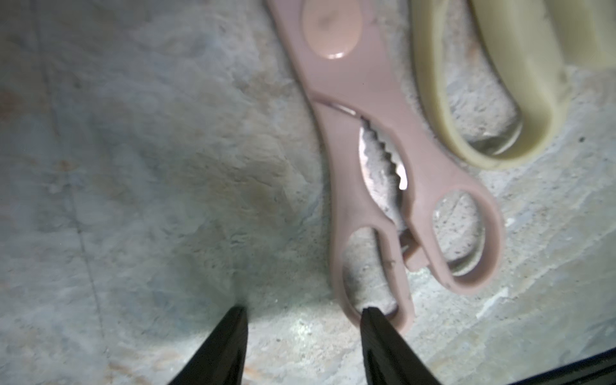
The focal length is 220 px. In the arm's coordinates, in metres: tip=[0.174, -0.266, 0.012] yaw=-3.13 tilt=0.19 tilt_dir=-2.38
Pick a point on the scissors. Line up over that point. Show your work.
Scissors: pixel (328, 31)
Spot straight below the gripper: (301, 305)
Gap right in the image ≈ 0.007 m
Gap up in the image ≈ 0.101 m
Image right, in the arm's axes = (cos(yaw), sin(yaw)) = (cos(-3.13), sin(-3.13)) = (-1.000, -0.012)
Image up, in the arm's axes = (-sin(yaw), cos(yaw)) = (0.012, -1.000)
Move = gap right × image right + gap up × image up = 0.007 × (-1.000, -0.012) + 0.101 × (0.012, -1.000) = (-0.006, -0.101) m
New position = tip + move = (0.174, -0.266) + (-0.006, -0.101) = (0.168, -0.367) m
Distance to move = √((-0.006)² + (-0.101)²) = 0.101 m
Lined up to begin with (within 0.02 m)? 0.101 ≥ 0.02, so no
